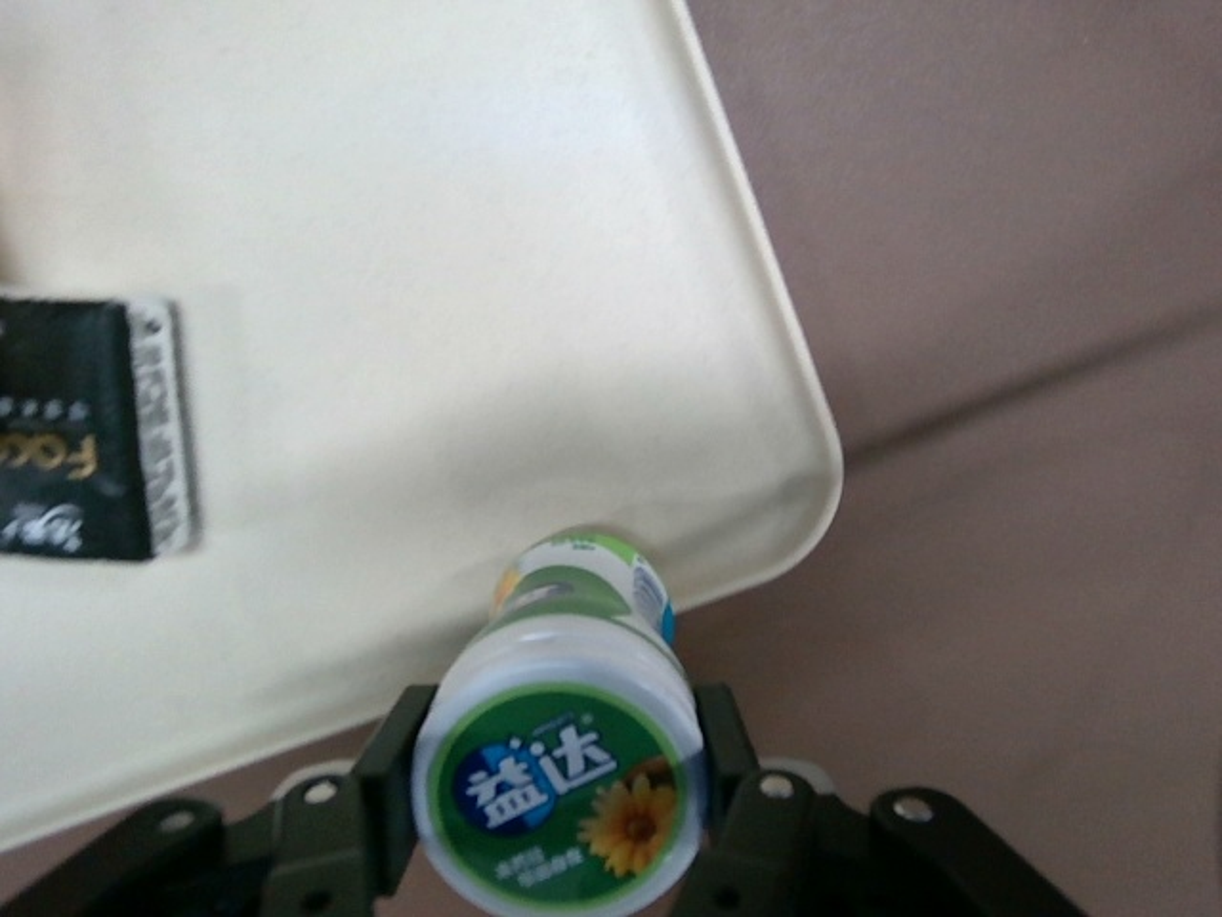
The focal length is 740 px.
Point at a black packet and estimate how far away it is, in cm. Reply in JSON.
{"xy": [77, 426], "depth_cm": 19.4}
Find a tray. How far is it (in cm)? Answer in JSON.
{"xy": [573, 287], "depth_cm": 20.8}
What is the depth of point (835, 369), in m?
0.213
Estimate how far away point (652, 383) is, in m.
0.214
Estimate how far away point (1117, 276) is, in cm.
20.4
